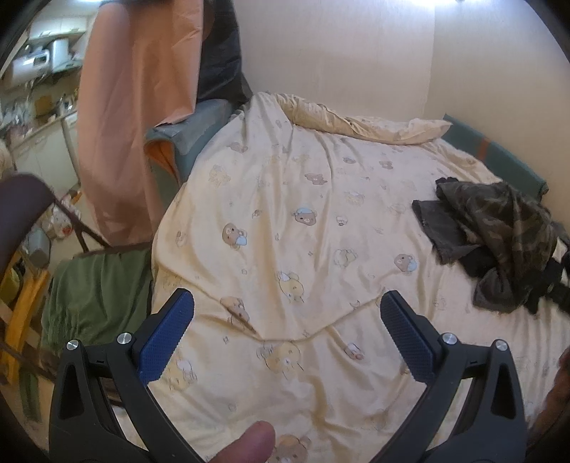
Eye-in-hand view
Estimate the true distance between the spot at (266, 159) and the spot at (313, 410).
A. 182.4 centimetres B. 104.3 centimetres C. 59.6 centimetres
C. 59.6 centimetres
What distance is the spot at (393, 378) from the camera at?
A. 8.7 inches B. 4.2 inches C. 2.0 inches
A. 8.7 inches
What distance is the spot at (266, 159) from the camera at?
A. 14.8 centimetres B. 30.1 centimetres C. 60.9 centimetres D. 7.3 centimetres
C. 60.9 centimetres
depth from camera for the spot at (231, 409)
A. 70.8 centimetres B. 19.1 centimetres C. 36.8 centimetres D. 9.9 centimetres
B. 19.1 centimetres
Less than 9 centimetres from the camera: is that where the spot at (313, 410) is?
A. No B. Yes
A. No
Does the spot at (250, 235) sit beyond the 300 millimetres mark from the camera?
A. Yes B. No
A. Yes
